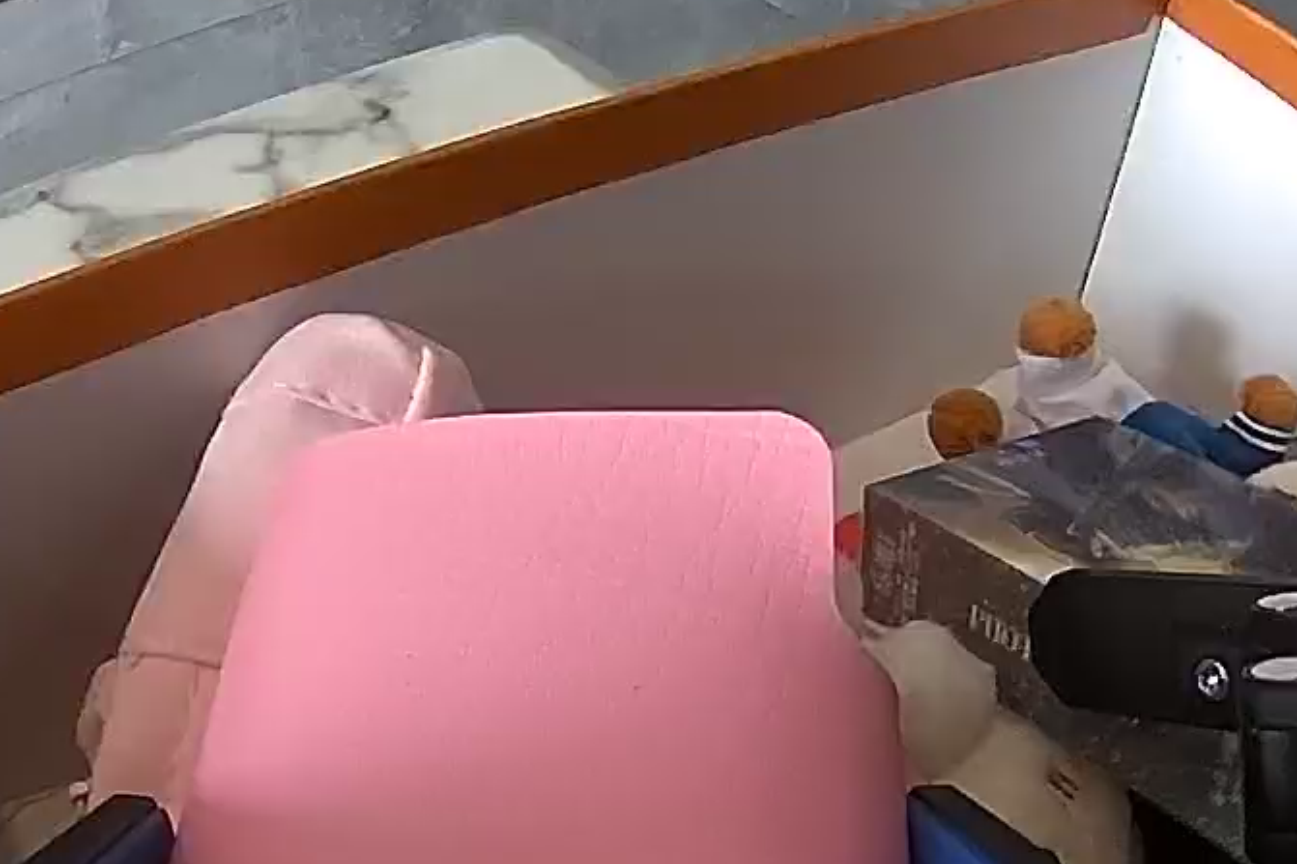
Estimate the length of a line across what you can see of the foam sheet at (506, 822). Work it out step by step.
Physical size ≈ 7.2 cm
Edges: (179, 836), (905, 806)
Size in the image = sqrt((905 - 179)^2 + (836 - 806)^2) = 727 px
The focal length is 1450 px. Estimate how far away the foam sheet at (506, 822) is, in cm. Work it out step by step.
Depth = focal length * physical size / size in the image = 1450 * 7.2 / 727 = 14.4 cm
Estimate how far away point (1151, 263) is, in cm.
32.9
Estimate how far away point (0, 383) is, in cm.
19.8
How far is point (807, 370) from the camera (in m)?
0.304
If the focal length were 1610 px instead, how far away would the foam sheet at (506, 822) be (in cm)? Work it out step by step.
Depth = focal length * physical size / size in the image = 1610 * 7.2 / 727 = 15.9 cm
